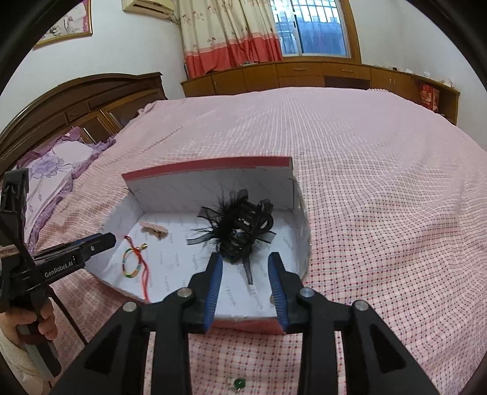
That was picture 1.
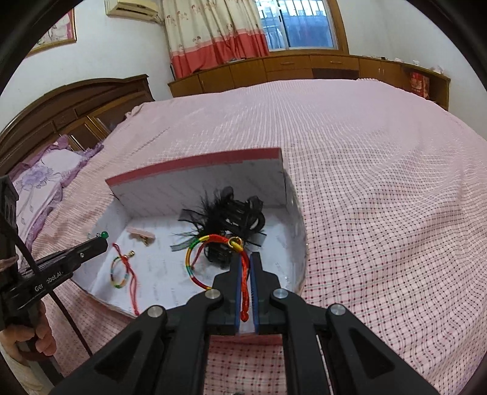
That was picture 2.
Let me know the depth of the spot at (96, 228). 0.219 meters, roughly.
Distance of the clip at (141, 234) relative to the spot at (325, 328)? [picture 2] The distance is about 0.253 meters.
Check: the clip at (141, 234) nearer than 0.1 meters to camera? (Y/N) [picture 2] N
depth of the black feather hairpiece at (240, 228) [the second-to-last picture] Maybe 0.190 meters.
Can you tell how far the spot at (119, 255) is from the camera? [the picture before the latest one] Estimated at 0.241 meters.
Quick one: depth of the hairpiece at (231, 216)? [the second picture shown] The camera is 0.167 meters from the hairpiece at (231, 216).
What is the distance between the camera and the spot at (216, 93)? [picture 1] 1.864 meters or so.
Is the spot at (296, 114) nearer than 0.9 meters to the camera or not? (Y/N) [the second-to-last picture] Y
